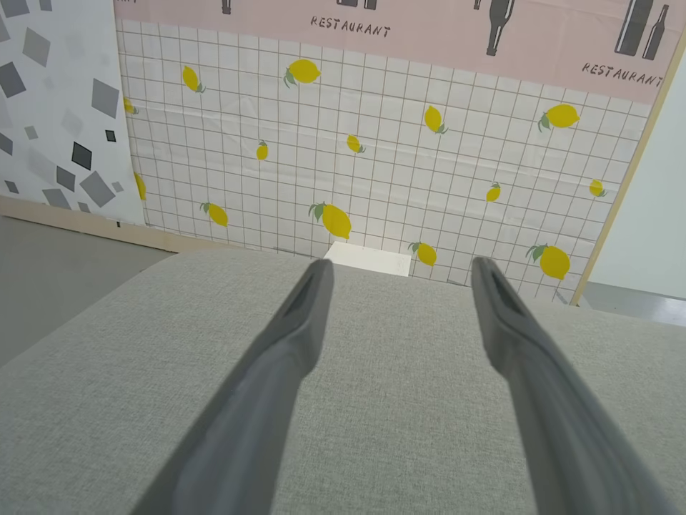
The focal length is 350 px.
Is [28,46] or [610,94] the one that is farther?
[28,46]

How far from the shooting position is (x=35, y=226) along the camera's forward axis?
1225mm

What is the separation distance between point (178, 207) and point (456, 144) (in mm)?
785

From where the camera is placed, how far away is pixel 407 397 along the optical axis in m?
0.258

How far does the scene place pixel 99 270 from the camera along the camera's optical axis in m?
1.037

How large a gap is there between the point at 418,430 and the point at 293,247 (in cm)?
81.0

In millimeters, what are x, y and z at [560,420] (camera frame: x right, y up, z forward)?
(37, -28, 56)

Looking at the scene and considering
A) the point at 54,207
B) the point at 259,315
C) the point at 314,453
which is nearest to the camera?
the point at 314,453

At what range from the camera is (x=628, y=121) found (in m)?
0.669

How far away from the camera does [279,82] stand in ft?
2.660

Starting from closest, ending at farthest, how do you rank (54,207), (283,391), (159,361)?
(283,391)
(159,361)
(54,207)

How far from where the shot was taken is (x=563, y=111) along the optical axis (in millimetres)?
694

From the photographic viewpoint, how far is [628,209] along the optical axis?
90.2 cm

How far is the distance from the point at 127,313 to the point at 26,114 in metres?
1.049

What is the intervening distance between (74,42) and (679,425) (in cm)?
130.2

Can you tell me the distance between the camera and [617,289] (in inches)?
41.67

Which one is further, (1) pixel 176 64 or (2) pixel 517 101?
(1) pixel 176 64

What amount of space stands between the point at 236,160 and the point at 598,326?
2.832 feet

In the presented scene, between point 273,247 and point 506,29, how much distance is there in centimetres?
78.2

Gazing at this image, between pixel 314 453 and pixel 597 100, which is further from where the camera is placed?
pixel 597 100

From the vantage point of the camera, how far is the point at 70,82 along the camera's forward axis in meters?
0.936

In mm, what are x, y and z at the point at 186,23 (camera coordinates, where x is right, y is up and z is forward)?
(-352, 528, 799)

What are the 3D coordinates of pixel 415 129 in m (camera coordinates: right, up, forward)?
(0.168, 0.299, 0.787)
